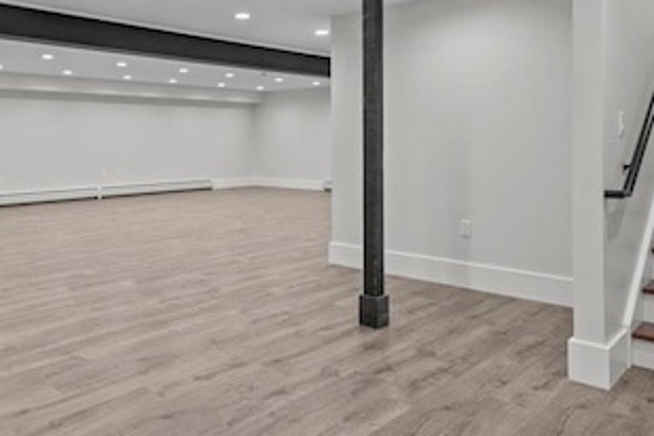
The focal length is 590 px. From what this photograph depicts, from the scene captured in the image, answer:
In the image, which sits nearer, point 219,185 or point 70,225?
point 70,225

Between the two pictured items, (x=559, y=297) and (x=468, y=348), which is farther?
(x=559, y=297)

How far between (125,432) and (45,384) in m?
0.71

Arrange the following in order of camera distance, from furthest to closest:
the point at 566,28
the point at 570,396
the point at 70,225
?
the point at 70,225
the point at 566,28
the point at 570,396

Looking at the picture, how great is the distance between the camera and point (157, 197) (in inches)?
477

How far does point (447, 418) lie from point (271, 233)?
202 inches

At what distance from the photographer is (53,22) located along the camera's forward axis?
5.23 m

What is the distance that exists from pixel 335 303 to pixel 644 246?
2028mm

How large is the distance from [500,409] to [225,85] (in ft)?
34.9

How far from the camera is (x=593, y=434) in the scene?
300 centimetres

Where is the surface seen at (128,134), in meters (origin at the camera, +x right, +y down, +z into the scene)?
(-4.39, -1.83, 12.22)

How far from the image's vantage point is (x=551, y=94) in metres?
4.98

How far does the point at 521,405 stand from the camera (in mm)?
3256

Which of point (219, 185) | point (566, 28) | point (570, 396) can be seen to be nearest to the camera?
point (570, 396)

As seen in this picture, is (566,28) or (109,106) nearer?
(566,28)

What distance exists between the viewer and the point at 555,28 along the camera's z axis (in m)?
4.91

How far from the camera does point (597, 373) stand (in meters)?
3.54

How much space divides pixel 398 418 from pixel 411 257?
2.90 metres

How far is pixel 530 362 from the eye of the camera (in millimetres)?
3831

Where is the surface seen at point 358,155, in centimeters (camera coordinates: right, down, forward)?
(26, -64, 594)

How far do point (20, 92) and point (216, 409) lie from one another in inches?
371

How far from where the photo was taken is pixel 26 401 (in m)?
2.79

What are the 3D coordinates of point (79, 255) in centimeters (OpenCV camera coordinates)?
(-275, 42, 619)
